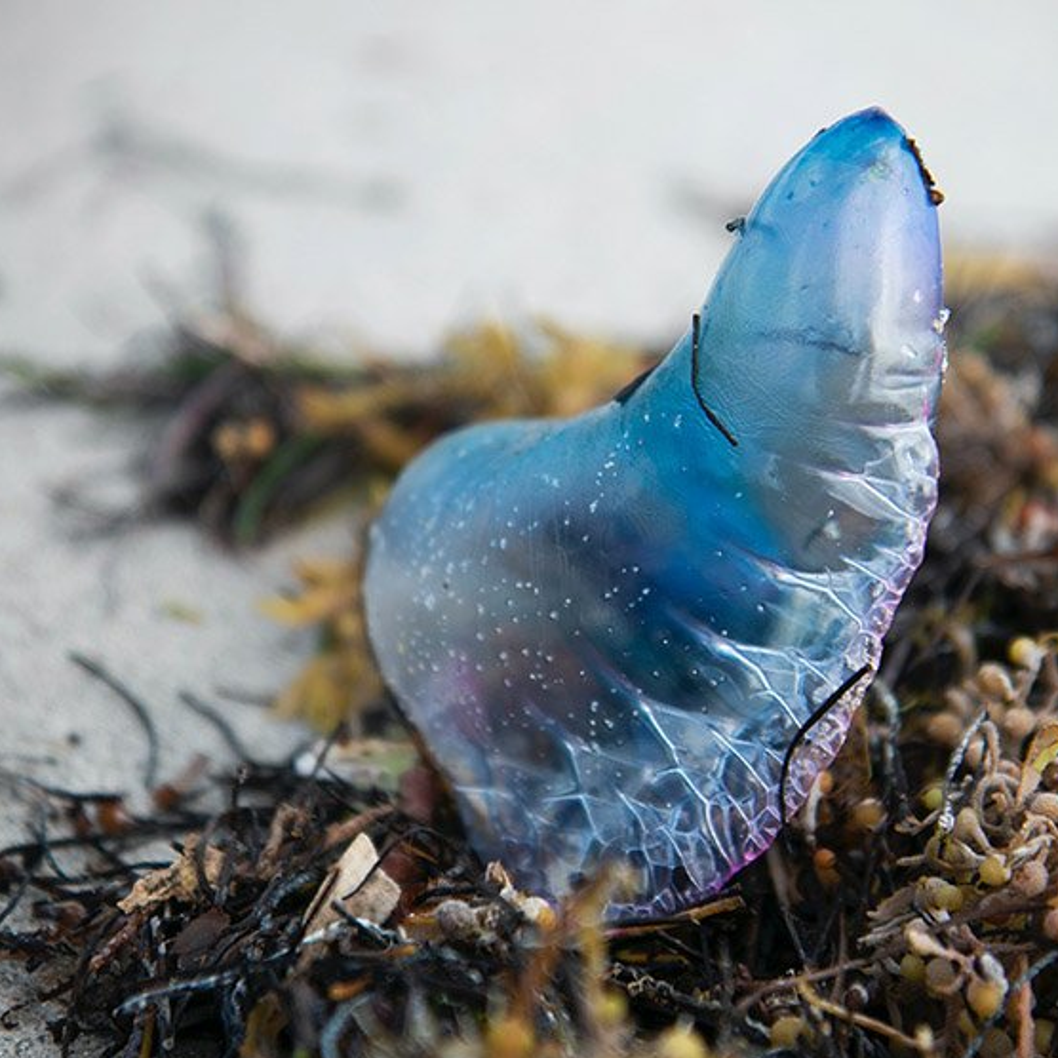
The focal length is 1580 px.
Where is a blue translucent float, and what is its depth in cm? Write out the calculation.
Pixel: (684, 550)
Opposite edges: (495, 859), (918, 162)
Size in the image = √((918 - 495)² + (859 - 162)²) = 815 px
Physical size ≈ 10.0 cm
Depth = focal length × physical size / size in the image = 1580 × 10.0 / 815 = 19.4 cm
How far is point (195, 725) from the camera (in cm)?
25.2
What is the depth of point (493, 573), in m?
0.206
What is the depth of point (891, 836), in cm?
20.5
